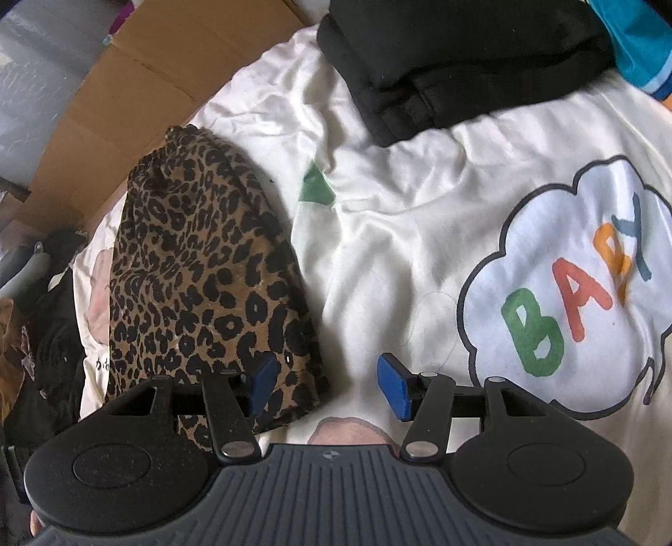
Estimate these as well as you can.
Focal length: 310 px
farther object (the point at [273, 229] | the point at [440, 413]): The point at [273, 229].
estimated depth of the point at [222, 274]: 236 millimetres.
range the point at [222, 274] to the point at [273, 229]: 54 millimetres.
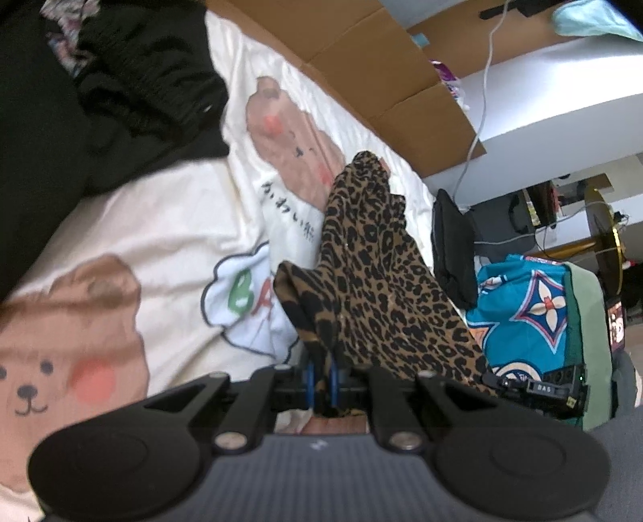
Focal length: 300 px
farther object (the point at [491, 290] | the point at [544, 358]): The point at [491, 290].
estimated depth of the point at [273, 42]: 458 millimetres.
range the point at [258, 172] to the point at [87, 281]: 230 millimetres.
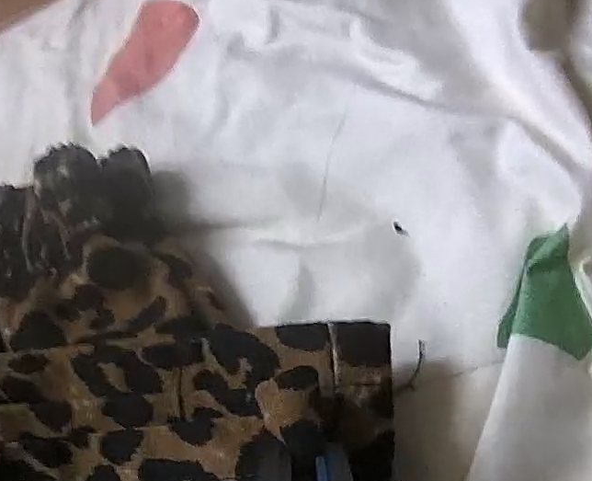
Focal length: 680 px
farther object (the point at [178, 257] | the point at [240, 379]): The point at [178, 257].
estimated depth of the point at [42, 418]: 205 millimetres.
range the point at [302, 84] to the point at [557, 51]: 102 millimetres.
